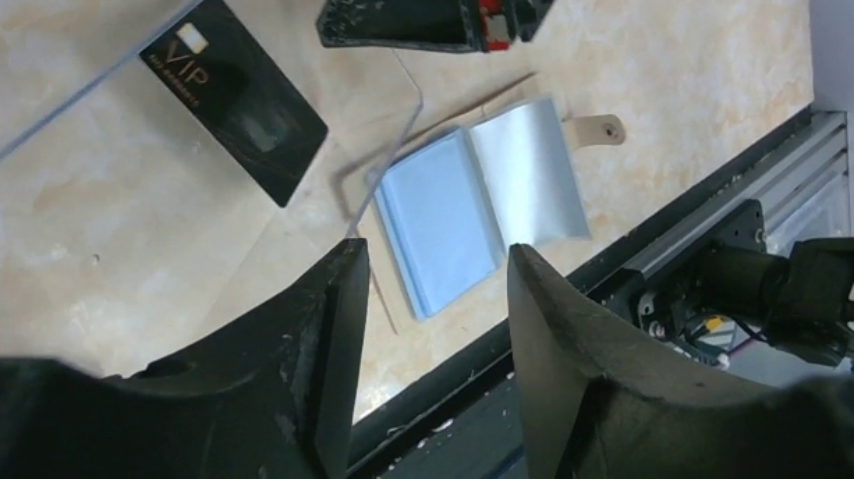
Q: How far must I translate sideways so my jaws align with the thin black rectangular card in millimeters?
A: 98 millimeters left
Q: How far in front of the tool tip does the thin black rectangular card sit along the approach axis, ignoring sideways offset in millimeters?
A: around 126 millimeters
